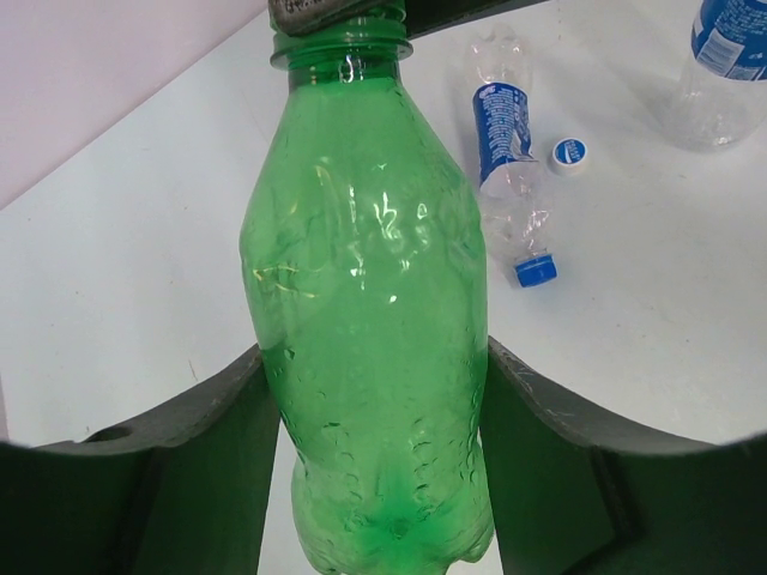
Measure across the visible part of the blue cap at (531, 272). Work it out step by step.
Actual size ≈ 3.0 cm
Edges: (518, 277), (554, 265)
Apparent size = sqrt((554 - 518)^2 + (277 - 265)^2) = 38 px
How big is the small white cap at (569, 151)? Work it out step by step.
Actual size ≈ 3.2 cm
Edges: (569, 138), (569, 175)
Apparent size = 175 - 138 = 37 px
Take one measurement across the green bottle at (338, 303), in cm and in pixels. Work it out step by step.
Actual size ≈ 5.6 cm
Edges: (253, 318), (485, 279)
Apparent size = sqrt((485 - 253)^2 + (318 - 279)^2) = 235 px
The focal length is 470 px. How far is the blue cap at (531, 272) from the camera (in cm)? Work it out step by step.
Depth = focal length * actual size / apparent size = 470 * 3.0 / 38 = 37.1 cm
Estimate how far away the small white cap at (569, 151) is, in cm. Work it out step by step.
Depth = focal length * actual size / apparent size = 470 * 3.2 / 37 = 40.6 cm
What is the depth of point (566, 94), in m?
0.438
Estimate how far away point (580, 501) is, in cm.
6.7
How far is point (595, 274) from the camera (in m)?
0.382
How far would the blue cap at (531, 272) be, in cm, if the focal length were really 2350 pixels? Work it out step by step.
Depth = focal length * actual size / apparent size = 2350 * 3.0 / 38 = 185.5 cm
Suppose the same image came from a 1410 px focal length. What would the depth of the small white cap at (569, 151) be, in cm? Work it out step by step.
Depth = focal length * actual size / apparent size = 1410 * 3.2 / 37 = 121.9 cm
